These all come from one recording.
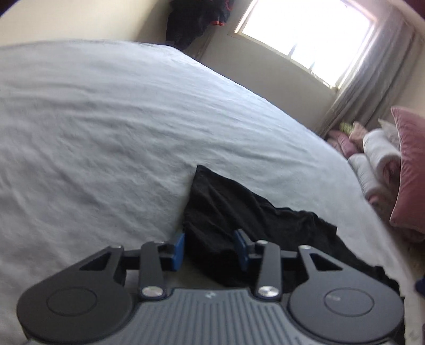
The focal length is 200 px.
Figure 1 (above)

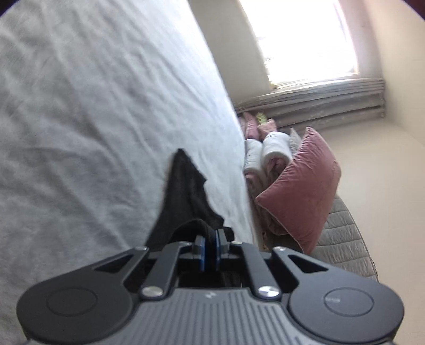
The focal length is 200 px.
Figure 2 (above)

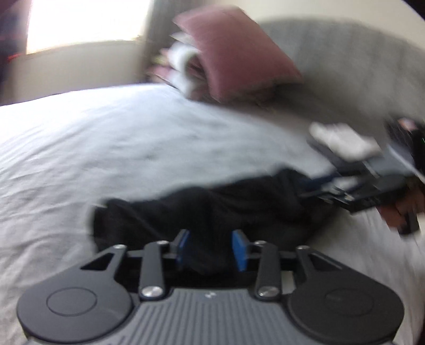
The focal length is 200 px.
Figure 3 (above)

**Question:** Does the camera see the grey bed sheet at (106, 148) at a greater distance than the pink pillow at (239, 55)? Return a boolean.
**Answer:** false

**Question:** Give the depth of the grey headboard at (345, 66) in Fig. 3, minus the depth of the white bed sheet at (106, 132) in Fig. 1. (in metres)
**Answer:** 0.435 metres

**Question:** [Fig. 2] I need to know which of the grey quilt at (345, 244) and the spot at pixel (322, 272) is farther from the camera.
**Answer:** the grey quilt at (345, 244)

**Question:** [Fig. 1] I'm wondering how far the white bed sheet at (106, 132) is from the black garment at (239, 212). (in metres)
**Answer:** 0.180 metres

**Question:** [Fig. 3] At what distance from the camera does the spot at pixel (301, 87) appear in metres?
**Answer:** 0.859 metres

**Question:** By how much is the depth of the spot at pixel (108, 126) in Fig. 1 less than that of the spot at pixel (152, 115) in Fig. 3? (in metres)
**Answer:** 0.378 metres

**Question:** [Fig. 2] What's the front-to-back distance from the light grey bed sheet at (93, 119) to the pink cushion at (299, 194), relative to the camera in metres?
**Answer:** 0.706 metres

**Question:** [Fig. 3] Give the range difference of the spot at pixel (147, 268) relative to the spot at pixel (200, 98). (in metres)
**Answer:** -0.801 metres

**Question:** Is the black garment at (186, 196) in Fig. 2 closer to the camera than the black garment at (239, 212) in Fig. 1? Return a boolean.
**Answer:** false

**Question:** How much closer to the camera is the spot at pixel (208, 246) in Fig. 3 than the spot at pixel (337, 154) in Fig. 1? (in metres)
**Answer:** 0.850 metres

